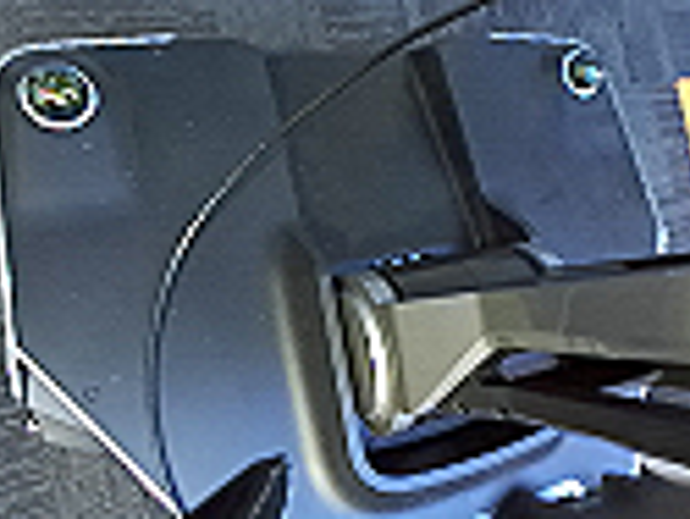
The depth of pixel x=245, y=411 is 0.38 m.
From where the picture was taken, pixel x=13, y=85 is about 0.39 m away.
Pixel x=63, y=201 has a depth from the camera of 0.38 m.
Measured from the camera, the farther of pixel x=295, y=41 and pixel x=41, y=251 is pixel x=295, y=41.
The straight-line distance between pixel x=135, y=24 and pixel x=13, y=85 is 0.37 m.
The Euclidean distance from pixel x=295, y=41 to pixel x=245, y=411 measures 0.61 m.
